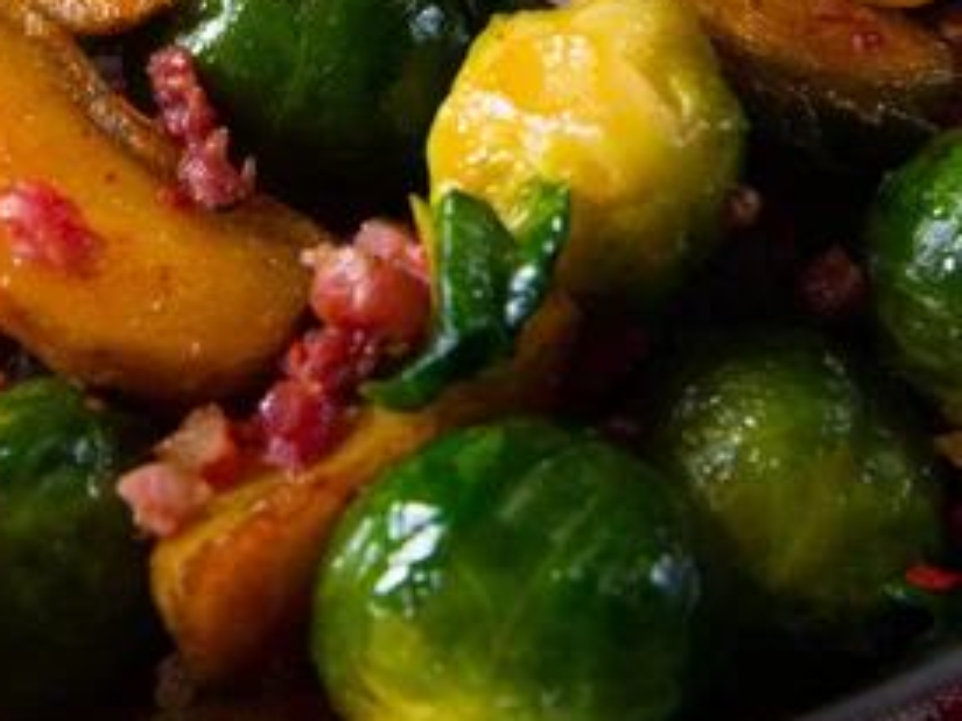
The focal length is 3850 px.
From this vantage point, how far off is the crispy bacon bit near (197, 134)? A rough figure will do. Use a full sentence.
The picture puts the crispy bacon bit near (197, 134) at a depth of 0.39 m.
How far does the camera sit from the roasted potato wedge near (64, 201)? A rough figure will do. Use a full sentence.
The roasted potato wedge near (64, 201) sits 0.37 m from the camera.
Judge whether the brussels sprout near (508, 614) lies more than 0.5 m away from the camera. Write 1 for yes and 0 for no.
0
